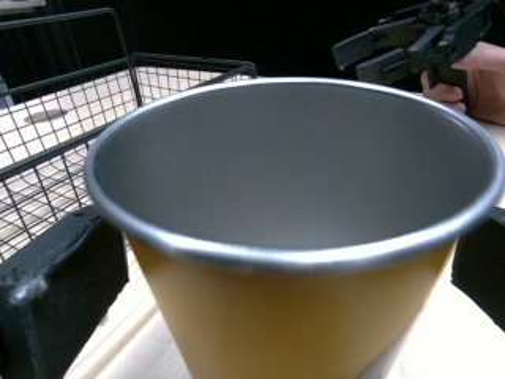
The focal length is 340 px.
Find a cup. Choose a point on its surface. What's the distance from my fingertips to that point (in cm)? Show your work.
Where the fingertips would meet: at (288, 212), depth ≈ 11.4 cm
Cup: at (295, 229), depth ≈ 12.7 cm
Ahead = object depth - fingertip depth = 12.7 - 11.4 = 1.3 cm
Right of the fingertips ≈ 0.4 cm
Down from the fingertips ≈ 0.7 cm
Distance = sqrt(ahead^2 + right^2 + down^2) = sqrt(1.3^2 + 0.4^2 + 0.7^2) = 1.5 cm
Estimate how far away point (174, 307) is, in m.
0.063
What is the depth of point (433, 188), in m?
0.088
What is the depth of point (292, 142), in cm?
11.8
